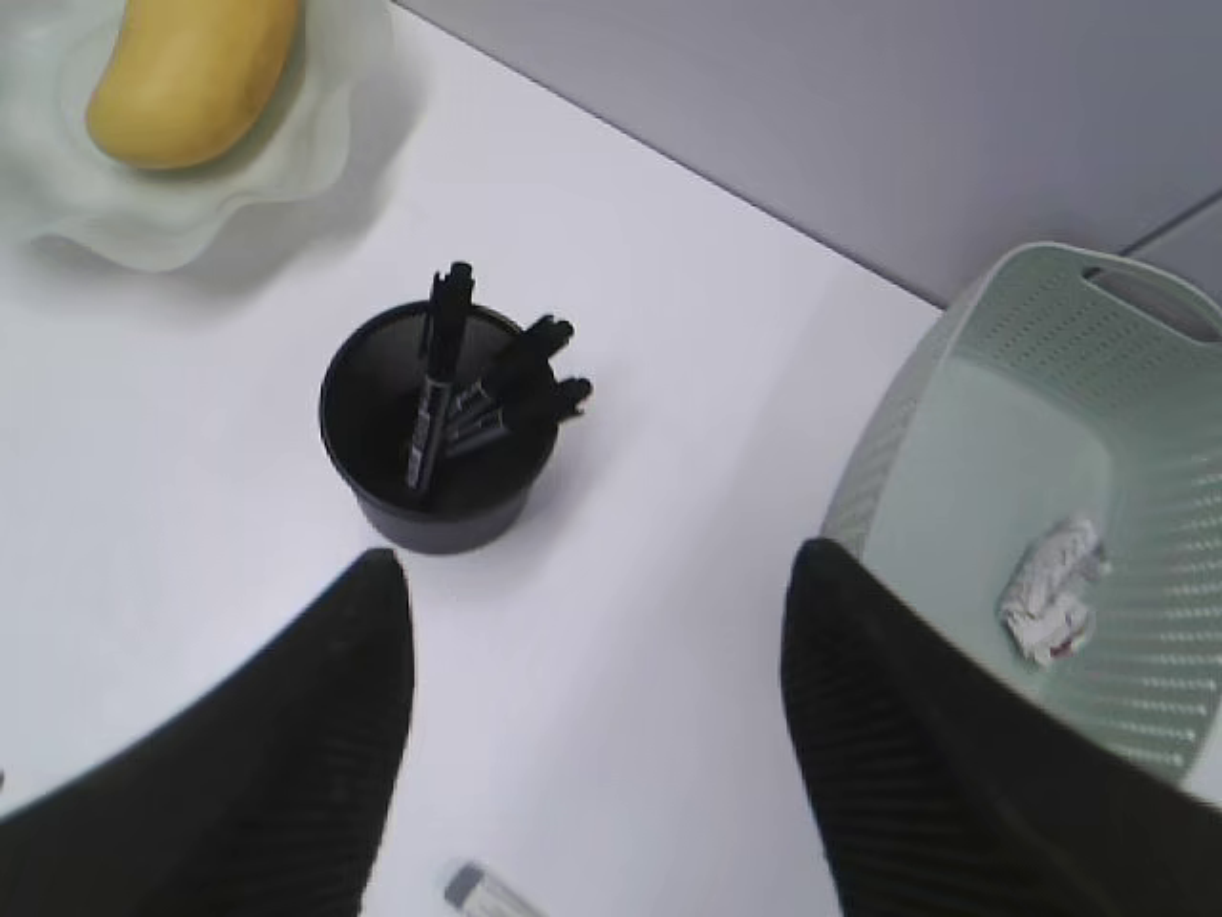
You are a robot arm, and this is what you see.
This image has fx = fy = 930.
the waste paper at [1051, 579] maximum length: 7 centimetres
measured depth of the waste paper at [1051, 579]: 43 centimetres
